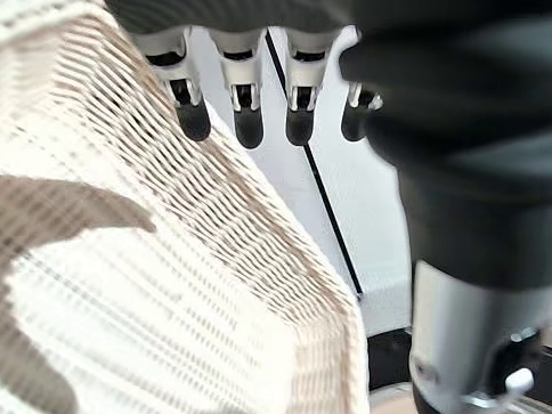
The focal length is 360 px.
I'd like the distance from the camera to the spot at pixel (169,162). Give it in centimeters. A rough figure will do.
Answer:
approximately 24 centimeters
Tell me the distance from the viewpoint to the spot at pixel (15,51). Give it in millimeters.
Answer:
approximately 150 millimeters
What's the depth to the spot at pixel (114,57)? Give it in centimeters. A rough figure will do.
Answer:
approximately 20 centimeters
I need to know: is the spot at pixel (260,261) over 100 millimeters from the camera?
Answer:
yes
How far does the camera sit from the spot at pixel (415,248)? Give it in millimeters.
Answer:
approximately 73 millimeters
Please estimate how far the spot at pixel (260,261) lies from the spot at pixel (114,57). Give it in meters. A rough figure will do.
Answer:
approximately 0.18 meters
